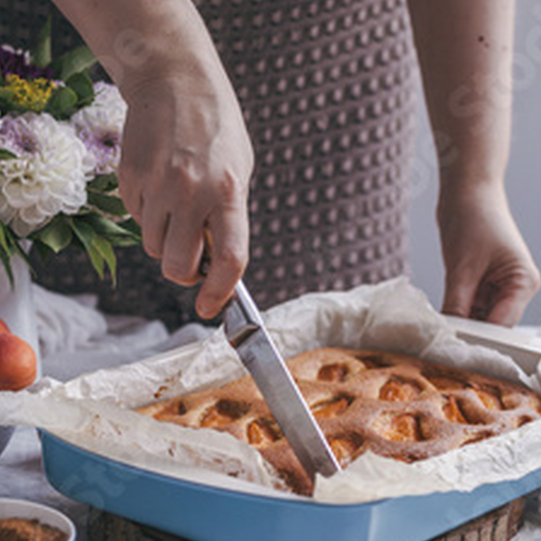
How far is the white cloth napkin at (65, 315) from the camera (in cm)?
137.2
